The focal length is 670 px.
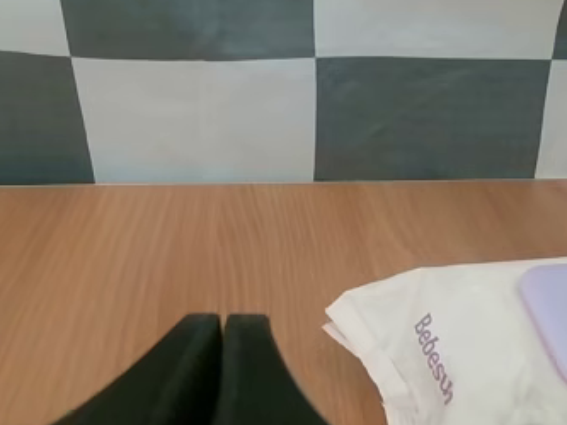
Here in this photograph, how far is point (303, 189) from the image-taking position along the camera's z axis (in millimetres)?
455

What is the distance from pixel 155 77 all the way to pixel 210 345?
1.122 ft

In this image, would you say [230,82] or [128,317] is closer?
[128,317]

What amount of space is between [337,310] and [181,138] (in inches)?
8.16

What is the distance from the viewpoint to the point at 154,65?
42.1cm

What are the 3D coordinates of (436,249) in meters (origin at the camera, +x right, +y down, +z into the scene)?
(0.091, 0.021, 0.395)

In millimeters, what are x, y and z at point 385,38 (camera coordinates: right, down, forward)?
(66, -113, 420)

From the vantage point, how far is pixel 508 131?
44.9 cm

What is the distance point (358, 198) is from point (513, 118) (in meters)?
0.120

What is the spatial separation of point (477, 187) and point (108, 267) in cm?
25.0

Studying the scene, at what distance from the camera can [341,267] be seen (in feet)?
1.249

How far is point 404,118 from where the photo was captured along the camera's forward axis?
1.464 feet

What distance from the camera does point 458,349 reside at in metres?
0.235

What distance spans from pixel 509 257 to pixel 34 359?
263 mm

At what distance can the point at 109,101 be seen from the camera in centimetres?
43.6

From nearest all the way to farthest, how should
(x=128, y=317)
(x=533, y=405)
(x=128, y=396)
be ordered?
(x=128, y=396), (x=533, y=405), (x=128, y=317)

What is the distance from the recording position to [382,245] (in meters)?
0.399

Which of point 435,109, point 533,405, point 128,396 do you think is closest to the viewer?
point 128,396

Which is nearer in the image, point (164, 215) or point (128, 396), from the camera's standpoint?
point (128, 396)

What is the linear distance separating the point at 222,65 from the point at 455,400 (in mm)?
272

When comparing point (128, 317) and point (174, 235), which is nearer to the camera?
point (128, 317)

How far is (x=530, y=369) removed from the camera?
0.706ft

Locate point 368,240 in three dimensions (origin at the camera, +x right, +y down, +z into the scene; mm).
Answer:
(51, 17, 402)
